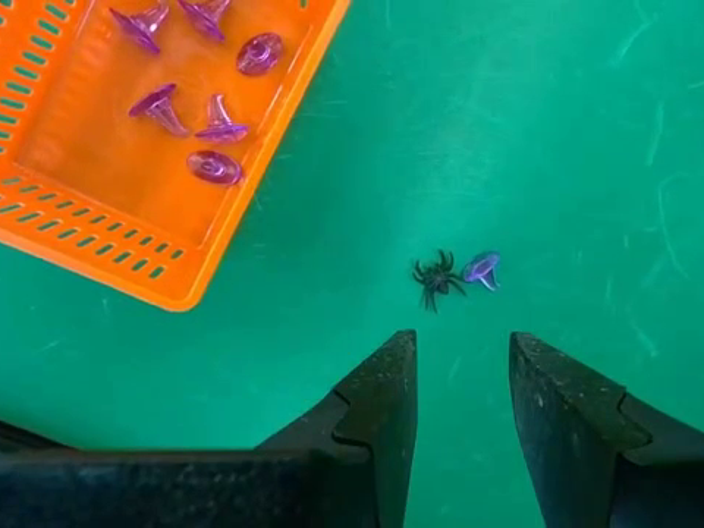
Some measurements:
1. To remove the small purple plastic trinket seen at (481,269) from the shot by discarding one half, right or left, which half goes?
right
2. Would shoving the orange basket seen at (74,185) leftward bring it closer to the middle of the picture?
no
